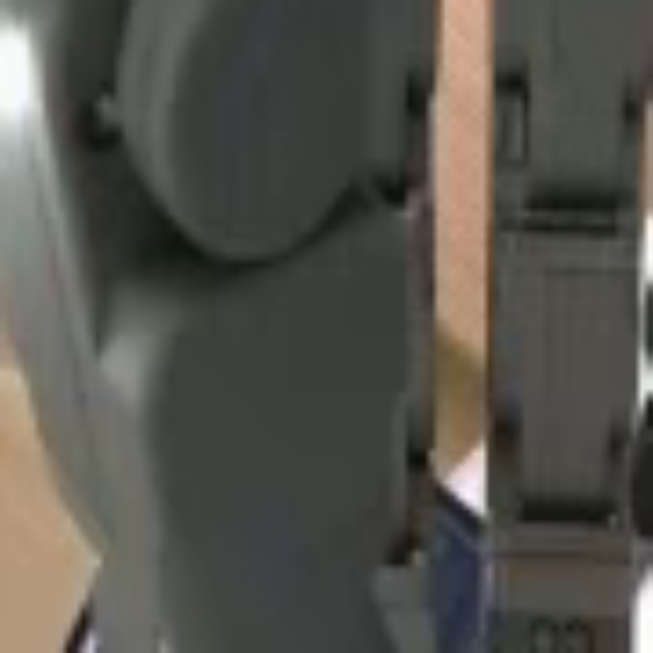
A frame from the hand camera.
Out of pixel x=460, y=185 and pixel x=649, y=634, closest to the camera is pixel x=649, y=634.
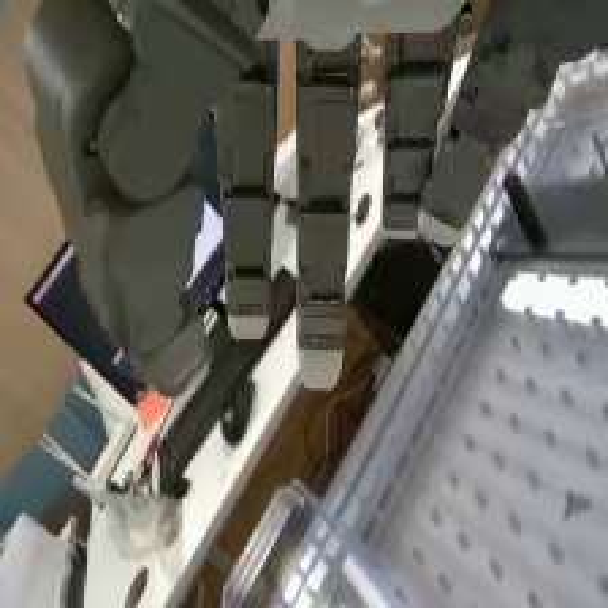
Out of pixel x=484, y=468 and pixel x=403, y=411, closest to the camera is pixel x=484, y=468.
